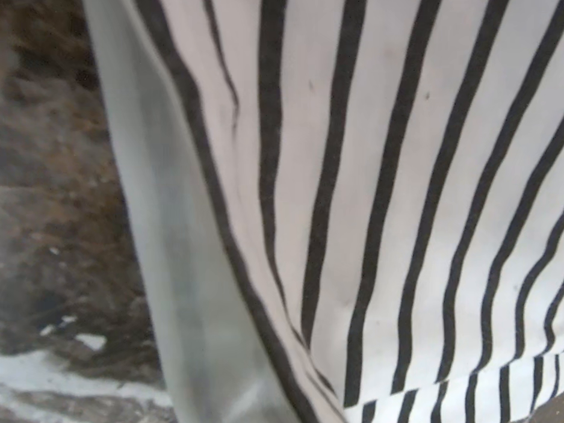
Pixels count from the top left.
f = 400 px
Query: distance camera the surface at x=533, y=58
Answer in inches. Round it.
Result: 4 inches
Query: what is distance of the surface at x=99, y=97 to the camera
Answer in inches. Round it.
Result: 3 inches
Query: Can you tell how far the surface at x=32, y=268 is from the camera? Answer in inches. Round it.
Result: 4 inches
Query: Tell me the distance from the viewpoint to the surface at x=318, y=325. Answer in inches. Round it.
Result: 5 inches
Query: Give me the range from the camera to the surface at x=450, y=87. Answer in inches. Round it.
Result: 4 inches
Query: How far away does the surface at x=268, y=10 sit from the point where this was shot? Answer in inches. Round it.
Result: 3 inches
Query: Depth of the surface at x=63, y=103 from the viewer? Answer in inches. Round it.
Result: 3 inches
